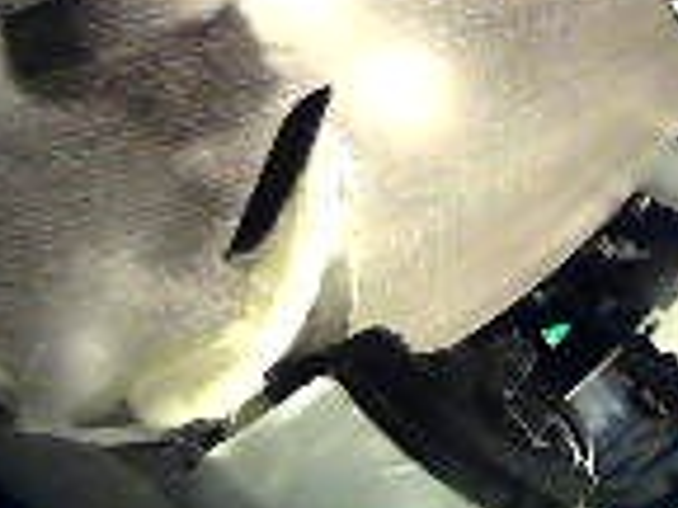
The spot at (313, 35) is at a depth of 3.5 inches.
Seen from the camera, the spot at (539, 138) lies at a depth of 6.4 inches.
From the viewpoint of this photo, the spot at (402, 199) is 5.9 inches away.
The range offset of the spot at (647, 185) beyond the spot at (496, 199) is 8.7 inches.
Depth comparison of the spot at (572, 204) and the spot at (411, 35): the farther is the spot at (572, 204).
From the spot at (411, 35) to the spot at (313, 35) it is 1.3 inches.
